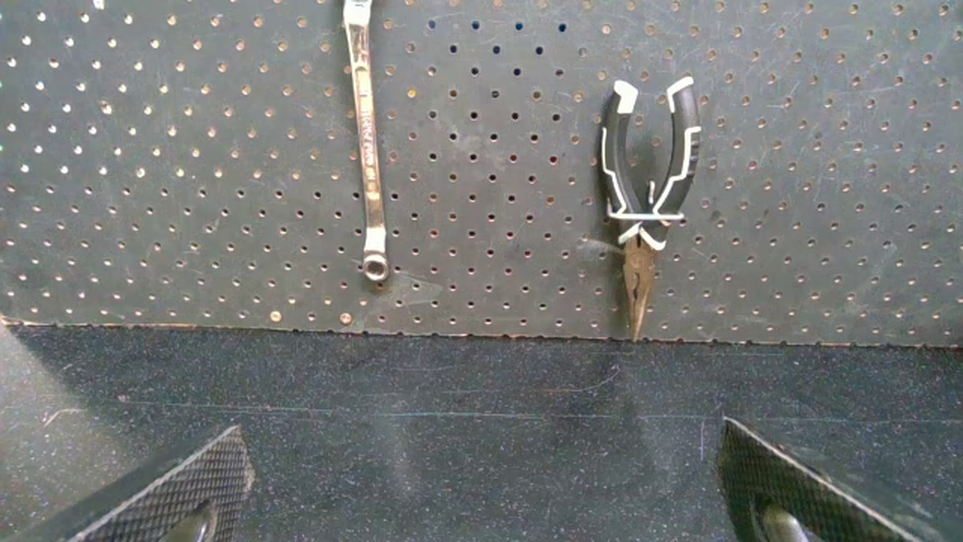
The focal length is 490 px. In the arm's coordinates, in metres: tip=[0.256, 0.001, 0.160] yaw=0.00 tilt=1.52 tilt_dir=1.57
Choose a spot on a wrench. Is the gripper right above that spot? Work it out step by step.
Wrench: pixel (364, 143)
Where the gripper would land: below the image
Offset right in the image ≈ -0.084 m
Offset up in the image ≈ 0.239 m
Image right, in the arm's axes = (cos(yaw), sin(yaw)) = (cos(0.00), sin(0.00)) = (1.000, 0.000)
Image up, in the arm's axes = (-sin(yaw), cos(yaw)) = (0.000, 1.000)
Move = offset right * image right + offset up * image up = -0.084 * (1.000, 0.000) + 0.239 * (0.000, 1.000) = (-0.084, 0.239) m
New position = tip + move = (0.256, 0.001) + (-0.084, 0.239) = (0.172, 0.240) m
Distance to move = sqrt((-0.084)^2 + 0.239^2) = 0.253 m
Lined up (within 0.02 m)? 0.253 >= 0.02, so no
